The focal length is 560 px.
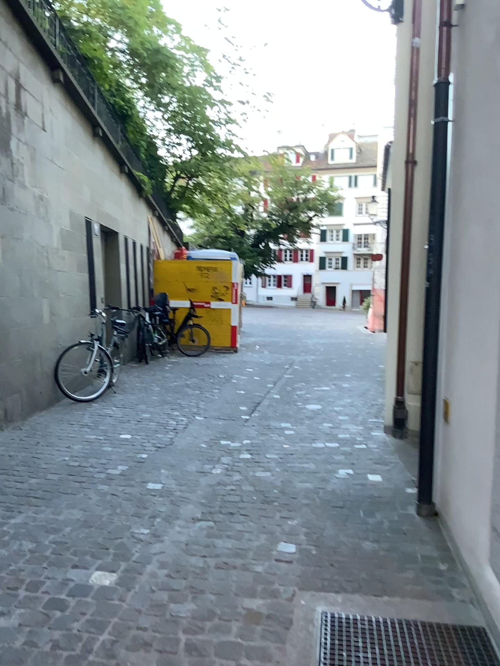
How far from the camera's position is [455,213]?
9.78 feet

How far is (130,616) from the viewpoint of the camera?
2.23 meters

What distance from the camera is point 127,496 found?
3504 millimetres

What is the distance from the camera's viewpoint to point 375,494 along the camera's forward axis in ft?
11.9

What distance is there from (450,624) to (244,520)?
1.29 m

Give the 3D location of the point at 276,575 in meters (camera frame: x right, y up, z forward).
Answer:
(0.13, -1.16, 2.59)

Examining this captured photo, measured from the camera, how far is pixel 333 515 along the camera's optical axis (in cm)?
329

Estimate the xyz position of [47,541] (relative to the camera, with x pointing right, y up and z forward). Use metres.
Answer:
(-1.04, -1.11, 2.85)

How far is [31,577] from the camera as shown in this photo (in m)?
2.49

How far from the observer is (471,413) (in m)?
2.56

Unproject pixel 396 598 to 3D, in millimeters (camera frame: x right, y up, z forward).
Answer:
(634, -1178, 2395)

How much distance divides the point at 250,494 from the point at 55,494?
1238 mm

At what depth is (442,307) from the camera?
3107mm

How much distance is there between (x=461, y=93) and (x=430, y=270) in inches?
37.3

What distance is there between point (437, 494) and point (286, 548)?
99 centimetres

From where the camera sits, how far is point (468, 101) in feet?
8.91

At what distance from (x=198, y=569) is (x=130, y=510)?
825mm
